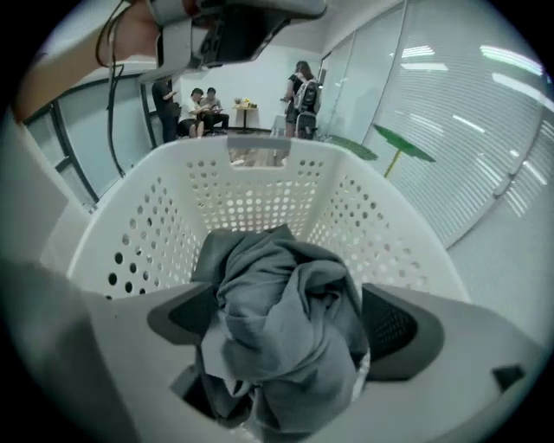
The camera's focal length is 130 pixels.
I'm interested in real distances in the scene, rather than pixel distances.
What's the as-the-crow-flies distance from the point at (359, 115) to the point at (367, 135)?
approximately 341 mm
Find the distance between the point at (359, 115) and the camera.
approximately 1065 mm
Distance of the point at (384, 118) from the lens?
approximately 730 mm
Tell me the distance between the camera and the point at (367, 135).
approximately 985 mm
is the point at (357, 109) further away than 600 mm from cam
Return a boolean.
true
What is the true 3D distance from the point at (357, 109) to the point at (384, 118)?
approximately 549 mm
